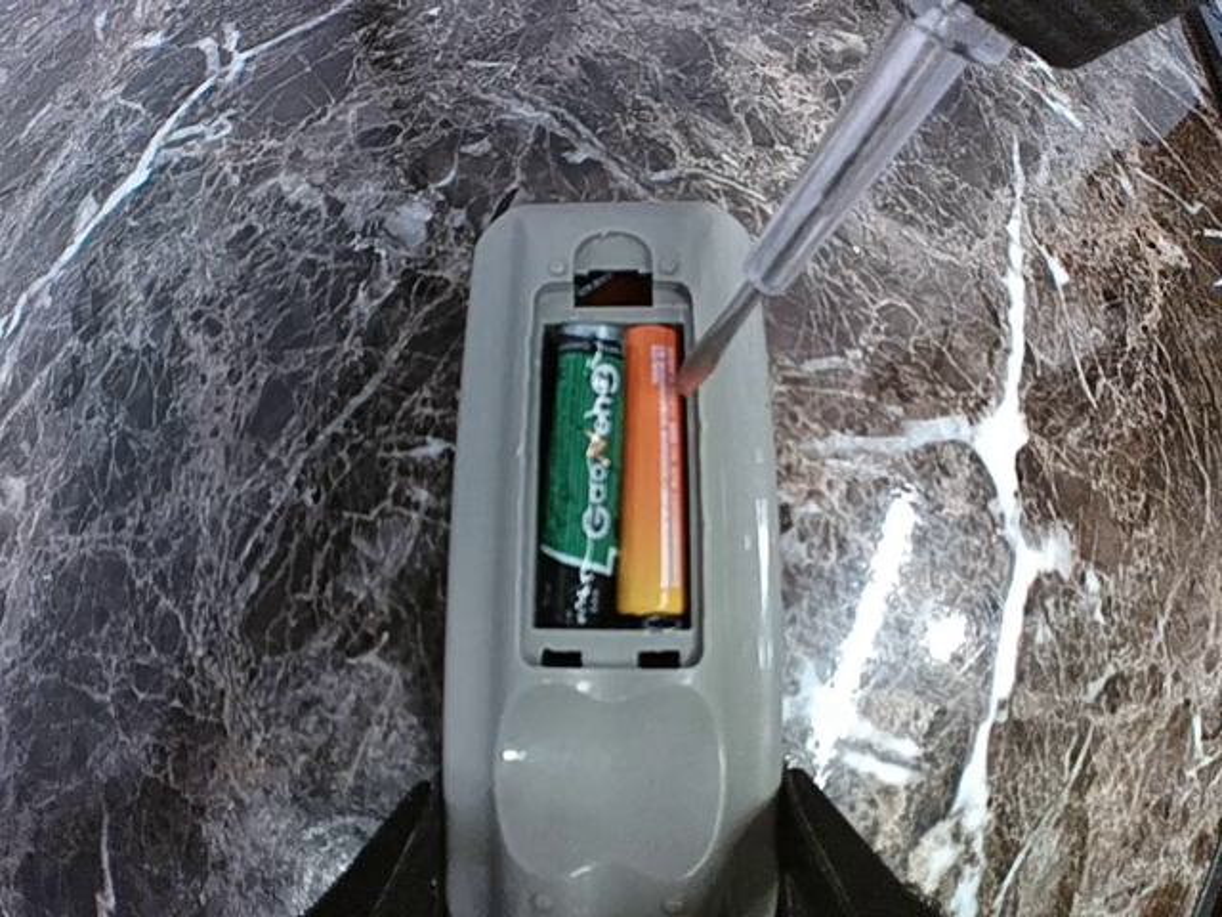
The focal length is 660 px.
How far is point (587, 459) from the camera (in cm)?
9.1
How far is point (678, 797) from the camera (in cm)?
7.6
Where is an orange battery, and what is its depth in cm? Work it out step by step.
Pixel: (652, 505)
Endpoints: (652, 327), (652, 616)
Apparent span = 616 - 327 = 289 px
Actual span ≈ 4.2 cm
Distance from the camera = focal length × actual span / apparent span = 660 × 4.2 / 289 = 9.6 cm
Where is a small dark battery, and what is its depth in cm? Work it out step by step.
Pixel: (579, 545)
Endpoints: (575, 627), (588, 325)
Apparent span = √((588 - 575)² + (627 - 325)²) = 302 px
Actual span ≈ 4.4 cm
Distance from the camera = focal length × actual span / apparent span = 660 × 4.4 / 302 = 9.6 cm
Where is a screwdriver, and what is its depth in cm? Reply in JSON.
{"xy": [940, 37], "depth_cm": 4.4}
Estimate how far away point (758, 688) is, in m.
0.083
